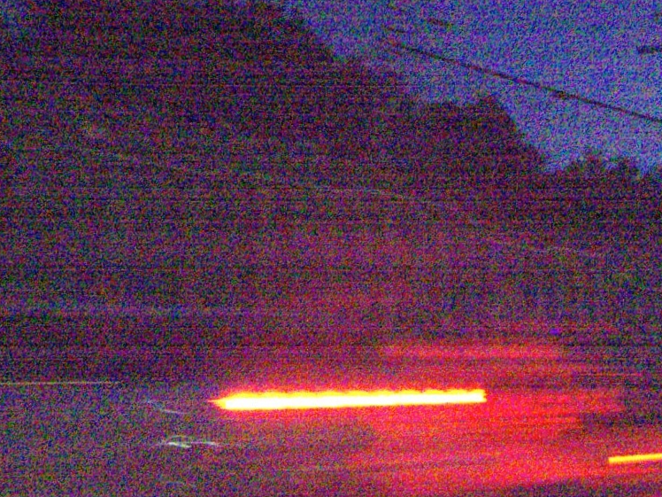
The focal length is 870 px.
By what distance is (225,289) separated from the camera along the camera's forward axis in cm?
5468

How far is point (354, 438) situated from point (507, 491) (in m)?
1.46

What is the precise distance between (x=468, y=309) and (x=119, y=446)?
201 ft

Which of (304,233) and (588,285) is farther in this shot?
(588,285)

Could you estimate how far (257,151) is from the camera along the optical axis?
252ft

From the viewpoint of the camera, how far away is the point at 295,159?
78493 millimetres

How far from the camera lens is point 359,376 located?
19.0 ft

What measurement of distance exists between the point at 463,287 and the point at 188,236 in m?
22.2

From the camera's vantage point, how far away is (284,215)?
5856 centimetres

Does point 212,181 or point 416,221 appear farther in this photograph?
point 416,221

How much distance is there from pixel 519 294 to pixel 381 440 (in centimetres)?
6383

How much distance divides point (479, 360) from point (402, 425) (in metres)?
0.92

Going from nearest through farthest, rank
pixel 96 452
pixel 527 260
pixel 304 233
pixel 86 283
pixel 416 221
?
1. pixel 96 452
2. pixel 86 283
3. pixel 304 233
4. pixel 416 221
5. pixel 527 260

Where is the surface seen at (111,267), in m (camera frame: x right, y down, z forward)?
(-12.72, 1.08, 51.26)

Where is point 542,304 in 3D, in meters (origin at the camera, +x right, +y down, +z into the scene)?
(16.91, 4.28, 68.97)

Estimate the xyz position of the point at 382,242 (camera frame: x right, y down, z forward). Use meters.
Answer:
(3.71, -0.38, 62.27)

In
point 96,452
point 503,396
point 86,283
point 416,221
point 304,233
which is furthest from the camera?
point 416,221

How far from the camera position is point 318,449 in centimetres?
541

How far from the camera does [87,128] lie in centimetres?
6182

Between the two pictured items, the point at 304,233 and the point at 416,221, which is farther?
the point at 416,221

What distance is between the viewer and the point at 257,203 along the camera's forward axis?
189 feet

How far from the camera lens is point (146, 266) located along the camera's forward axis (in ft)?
173

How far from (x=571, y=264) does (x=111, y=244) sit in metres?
39.1
